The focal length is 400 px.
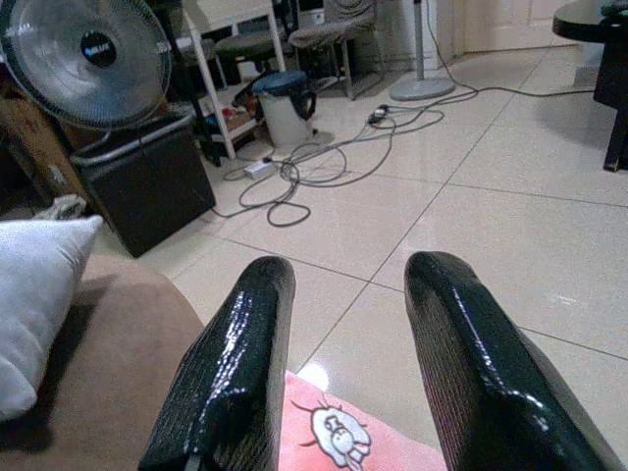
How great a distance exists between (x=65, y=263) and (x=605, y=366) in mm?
902

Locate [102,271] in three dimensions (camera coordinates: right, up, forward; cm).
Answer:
(-32.0, -5.6, 60.4)

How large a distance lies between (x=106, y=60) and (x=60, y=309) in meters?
1.035

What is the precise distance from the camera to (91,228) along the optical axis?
1.684ft

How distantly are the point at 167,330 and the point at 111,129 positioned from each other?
101.9cm

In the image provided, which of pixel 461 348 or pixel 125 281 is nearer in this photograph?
pixel 461 348

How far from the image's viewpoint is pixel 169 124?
53.42 inches

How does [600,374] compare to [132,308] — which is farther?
[600,374]

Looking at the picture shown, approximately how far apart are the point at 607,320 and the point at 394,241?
51.3 cm

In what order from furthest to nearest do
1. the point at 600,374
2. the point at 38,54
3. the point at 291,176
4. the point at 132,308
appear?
the point at 291,176 > the point at 38,54 > the point at 600,374 > the point at 132,308

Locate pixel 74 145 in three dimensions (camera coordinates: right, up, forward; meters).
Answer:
(-0.818, 0.299, 1.362)

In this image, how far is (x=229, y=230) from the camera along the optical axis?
1.359 m

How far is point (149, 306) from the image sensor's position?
524 mm

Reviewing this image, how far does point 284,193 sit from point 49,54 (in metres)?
0.807

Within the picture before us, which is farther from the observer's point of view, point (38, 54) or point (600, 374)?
point (38, 54)

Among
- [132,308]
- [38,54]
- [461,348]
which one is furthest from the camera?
[38,54]

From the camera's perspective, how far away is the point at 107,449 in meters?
0.352

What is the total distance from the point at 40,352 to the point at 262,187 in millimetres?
1229

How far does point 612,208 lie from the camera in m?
1.080

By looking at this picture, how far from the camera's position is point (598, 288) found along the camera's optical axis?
0.888 metres

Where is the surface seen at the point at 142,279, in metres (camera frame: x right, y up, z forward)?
(-0.253, -0.066, 0.588)

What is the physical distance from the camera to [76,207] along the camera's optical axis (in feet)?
4.997

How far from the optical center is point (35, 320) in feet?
1.256
